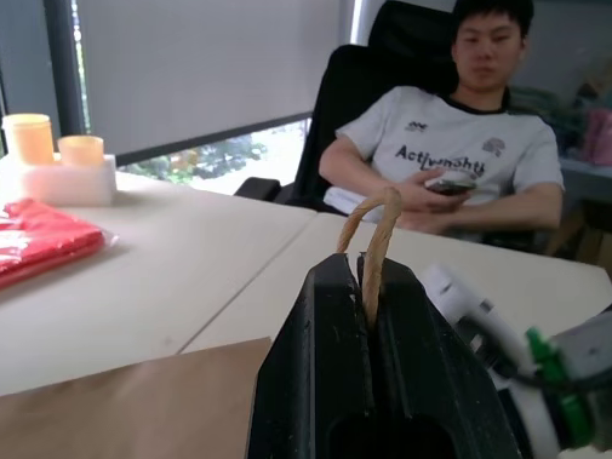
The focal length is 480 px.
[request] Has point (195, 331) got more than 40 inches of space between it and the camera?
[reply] No
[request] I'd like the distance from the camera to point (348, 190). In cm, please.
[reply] About 106.5 centimetres
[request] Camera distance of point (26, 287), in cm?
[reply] About 48.5 centimetres
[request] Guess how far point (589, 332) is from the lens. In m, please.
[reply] About 0.258 metres
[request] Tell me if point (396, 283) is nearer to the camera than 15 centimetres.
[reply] Yes
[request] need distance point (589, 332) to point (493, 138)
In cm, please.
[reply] About 86.3 centimetres
